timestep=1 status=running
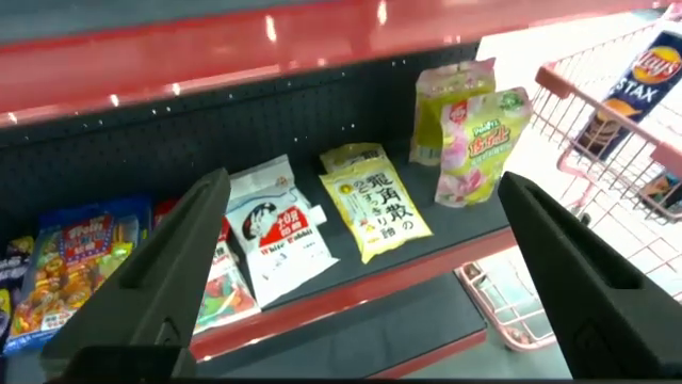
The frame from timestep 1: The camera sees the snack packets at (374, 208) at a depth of 59 cm.
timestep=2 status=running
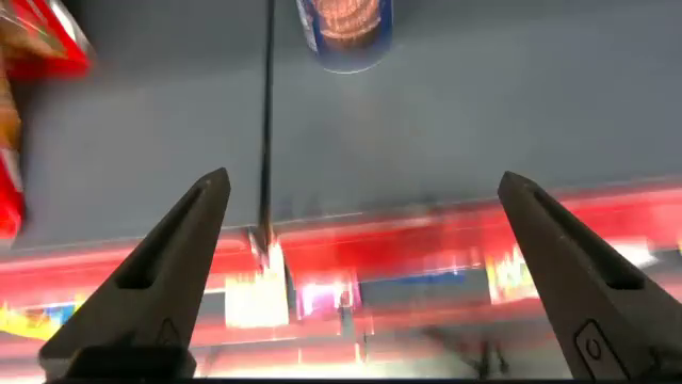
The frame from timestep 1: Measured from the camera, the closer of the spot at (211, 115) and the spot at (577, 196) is the spot at (211, 115).
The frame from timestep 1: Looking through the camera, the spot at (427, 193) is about 65 cm away.
